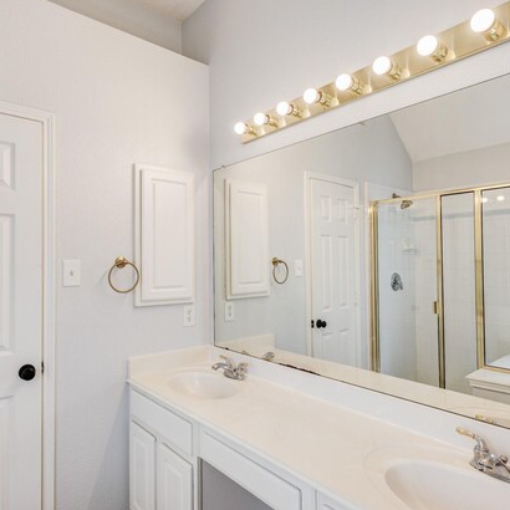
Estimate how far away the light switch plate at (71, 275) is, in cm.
182.0
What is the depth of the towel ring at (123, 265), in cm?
196.3
